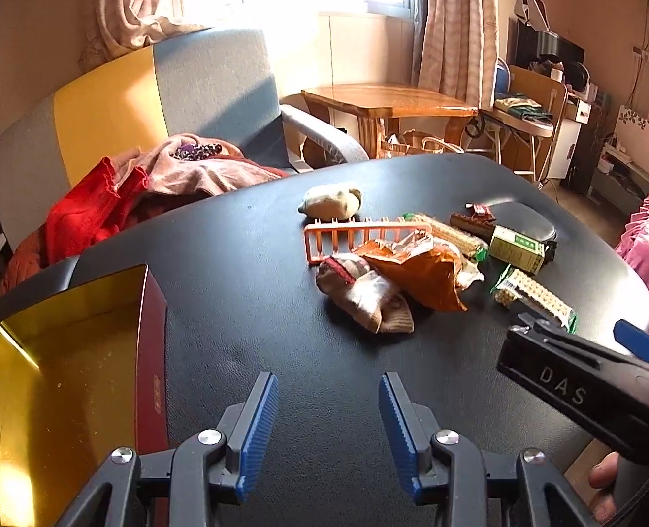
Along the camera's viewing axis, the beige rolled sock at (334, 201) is 37.9 cm out.
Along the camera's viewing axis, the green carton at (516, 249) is 32.1 cm out.
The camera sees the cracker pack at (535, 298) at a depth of 26.5 cm.
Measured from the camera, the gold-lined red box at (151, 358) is 21.7 cm away.
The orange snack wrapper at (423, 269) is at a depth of 26.4 cm.
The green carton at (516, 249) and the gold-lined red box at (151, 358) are 41.0 cm apart.
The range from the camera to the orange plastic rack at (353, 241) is 33.9 cm.
